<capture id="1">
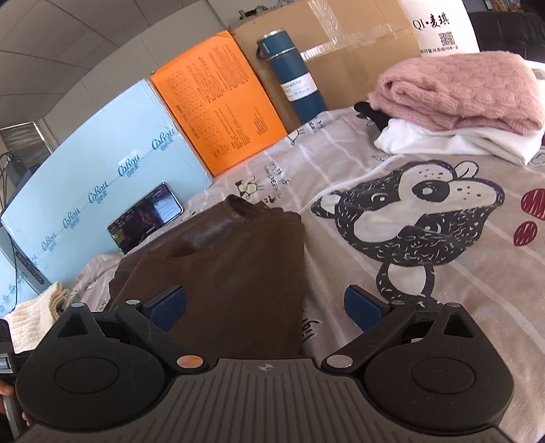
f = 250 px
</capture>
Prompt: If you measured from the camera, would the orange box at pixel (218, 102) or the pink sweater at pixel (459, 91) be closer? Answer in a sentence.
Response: Of the orange box at pixel (218, 102) and the pink sweater at pixel (459, 91), the lower depth value goes to the pink sweater.

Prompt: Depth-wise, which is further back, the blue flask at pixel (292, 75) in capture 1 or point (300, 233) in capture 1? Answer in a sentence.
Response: Between the blue flask at pixel (292, 75) in capture 1 and point (300, 233) in capture 1, the more distant from the lens is the blue flask at pixel (292, 75) in capture 1.

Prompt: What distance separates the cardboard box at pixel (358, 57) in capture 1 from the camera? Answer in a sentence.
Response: The cardboard box at pixel (358, 57) in capture 1 sits 422 millimetres from the camera.

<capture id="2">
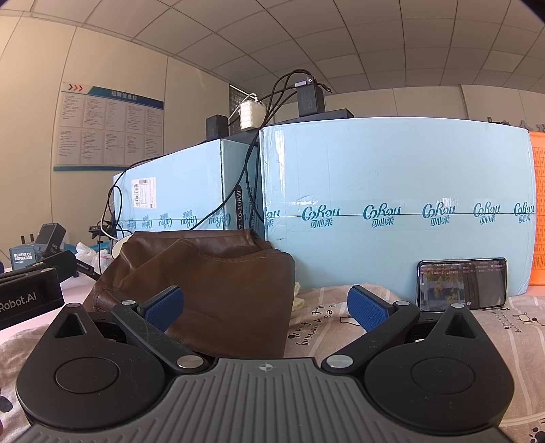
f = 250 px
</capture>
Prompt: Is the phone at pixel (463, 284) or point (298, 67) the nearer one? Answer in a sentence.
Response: Depth-wise, of the phone at pixel (463, 284) and point (298, 67), the nearer is the phone at pixel (463, 284).

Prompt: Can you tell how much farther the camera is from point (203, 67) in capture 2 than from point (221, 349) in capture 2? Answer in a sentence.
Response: The depth gap between point (221, 349) in capture 2 and the farther point (203, 67) in capture 2 is 2512 millimetres.

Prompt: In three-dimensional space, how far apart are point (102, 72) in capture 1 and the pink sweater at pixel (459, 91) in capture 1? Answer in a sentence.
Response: The 3D distance between point (102, 72) in capture 1 and the pink sweater at pixel (459, 91) in capture 1 comes to 4504 millimetres.

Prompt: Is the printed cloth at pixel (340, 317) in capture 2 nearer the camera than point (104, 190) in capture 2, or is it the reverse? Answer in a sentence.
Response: From the camera's viewpoint, the closer of the printed cloth at pixel (340, 317) in capture 2 and point (104, 190) in capture 2 is the printed cloth at pixel (340, 317) in capture 2.

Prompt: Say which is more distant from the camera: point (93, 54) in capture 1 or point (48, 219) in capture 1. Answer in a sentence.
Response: Of point (93, 54) in capture 1 and point (48, 219) in capture 1, the camera is farther from point (93, 54) in capture 1.

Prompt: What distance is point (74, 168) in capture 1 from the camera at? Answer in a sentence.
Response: Point (74, 168) in capture 1 sits 372 millimetres from the camera.

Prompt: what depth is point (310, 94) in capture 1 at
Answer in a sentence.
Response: From where the picture was taken, point (310, 94) in capture 1 is about 405 millimetres away.

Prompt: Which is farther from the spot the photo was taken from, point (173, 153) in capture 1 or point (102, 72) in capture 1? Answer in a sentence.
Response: From the camera's viewpoint, the farther of point (173, 153) in capture 1 and point (102, 72) in capture 1 is point (102, 72) in capture 1.

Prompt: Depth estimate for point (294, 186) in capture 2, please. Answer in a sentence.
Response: From the look of it, point (294, 186) in capture 2 is 361 millimetres from the camera.

